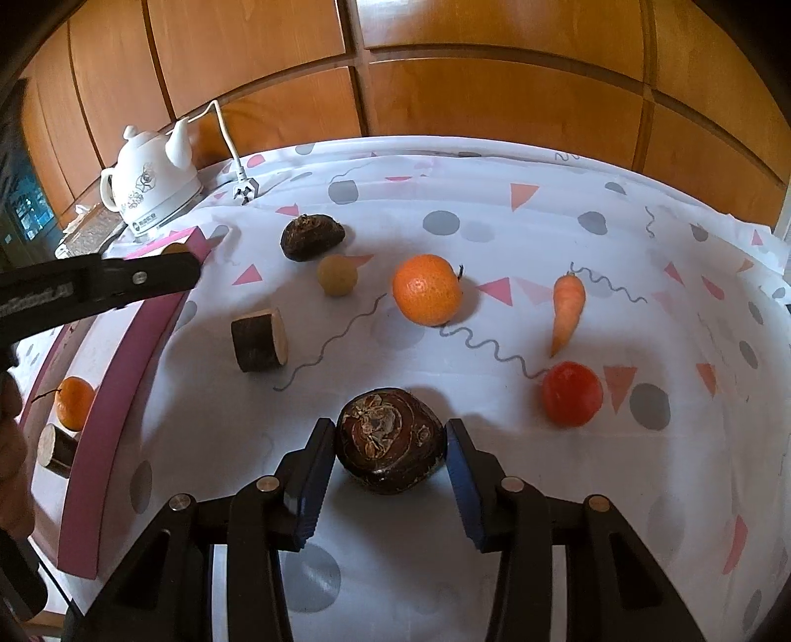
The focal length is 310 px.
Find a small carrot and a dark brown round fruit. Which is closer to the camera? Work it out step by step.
Small carrot: pixel (569, 291), depth ~ 15.5 cm
Dark brown round fruit: pixel (391, 442), depth ~ 10.5 cm
Comparison: 10.5 < 15.5
Answer: dark brown round fruit
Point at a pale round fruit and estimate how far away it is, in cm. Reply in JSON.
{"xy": [336, 272], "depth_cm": 17.9}
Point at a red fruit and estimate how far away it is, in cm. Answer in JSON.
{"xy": [572, 395], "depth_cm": 11.1}
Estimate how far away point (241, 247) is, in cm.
24.4
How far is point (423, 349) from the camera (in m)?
0.16
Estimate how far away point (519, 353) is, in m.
0.15
